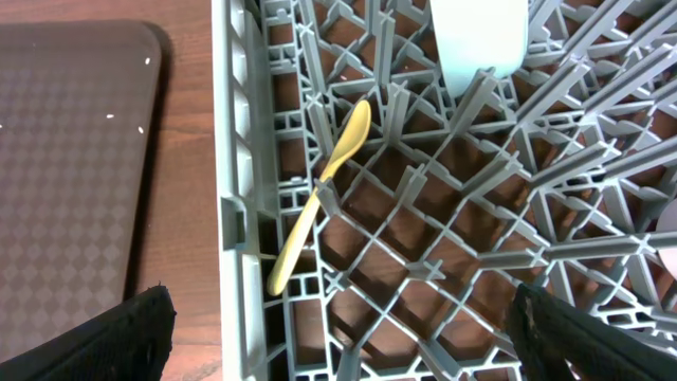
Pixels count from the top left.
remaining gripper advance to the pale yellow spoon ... 18.0 cm
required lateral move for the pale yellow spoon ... right
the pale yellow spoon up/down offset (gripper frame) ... up: 0.3 cm
